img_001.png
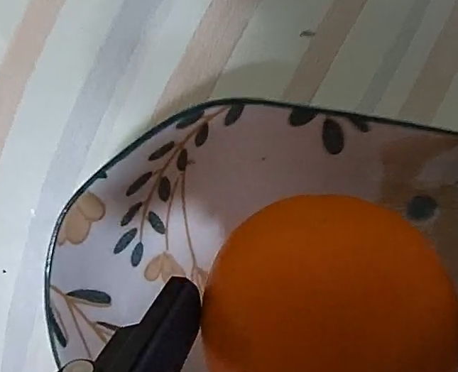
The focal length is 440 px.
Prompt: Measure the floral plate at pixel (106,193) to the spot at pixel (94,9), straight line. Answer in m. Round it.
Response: 0.07

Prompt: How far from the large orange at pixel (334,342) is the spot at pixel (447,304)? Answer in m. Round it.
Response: 0.03

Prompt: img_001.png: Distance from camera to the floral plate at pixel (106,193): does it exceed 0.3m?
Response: no

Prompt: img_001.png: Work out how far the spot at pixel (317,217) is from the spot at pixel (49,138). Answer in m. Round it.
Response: 0.10

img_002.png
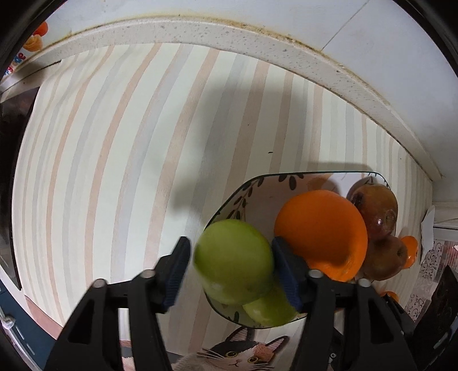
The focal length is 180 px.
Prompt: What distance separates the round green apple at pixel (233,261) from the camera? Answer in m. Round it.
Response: 0.09

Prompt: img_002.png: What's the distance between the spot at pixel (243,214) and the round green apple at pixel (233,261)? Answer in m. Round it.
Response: 0.07

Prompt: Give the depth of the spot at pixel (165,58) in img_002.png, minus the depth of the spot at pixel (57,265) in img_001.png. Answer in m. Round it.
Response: 0.03

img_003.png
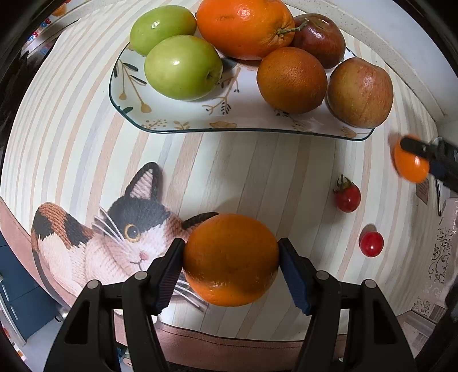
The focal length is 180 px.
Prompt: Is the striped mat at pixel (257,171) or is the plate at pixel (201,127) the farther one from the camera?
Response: striped mat

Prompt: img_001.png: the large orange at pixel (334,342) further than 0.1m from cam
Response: no

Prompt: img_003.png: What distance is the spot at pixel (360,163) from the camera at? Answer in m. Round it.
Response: 0.15

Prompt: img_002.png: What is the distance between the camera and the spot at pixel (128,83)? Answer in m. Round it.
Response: 0.15

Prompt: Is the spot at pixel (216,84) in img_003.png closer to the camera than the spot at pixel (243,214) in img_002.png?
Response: yes

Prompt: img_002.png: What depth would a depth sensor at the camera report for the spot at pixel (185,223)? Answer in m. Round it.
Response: 0.16

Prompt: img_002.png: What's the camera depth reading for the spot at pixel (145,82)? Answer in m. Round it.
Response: 0.16

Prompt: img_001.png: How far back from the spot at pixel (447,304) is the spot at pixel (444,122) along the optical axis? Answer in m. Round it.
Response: 0.07

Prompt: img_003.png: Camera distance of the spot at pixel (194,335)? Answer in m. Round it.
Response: 0.14

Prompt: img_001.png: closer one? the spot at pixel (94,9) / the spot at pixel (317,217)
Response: spot at pixel (317,217)

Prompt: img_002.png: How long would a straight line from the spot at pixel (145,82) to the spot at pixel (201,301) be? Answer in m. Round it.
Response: 0.25

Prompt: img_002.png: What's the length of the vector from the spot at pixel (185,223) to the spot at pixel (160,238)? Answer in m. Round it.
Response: 0.03

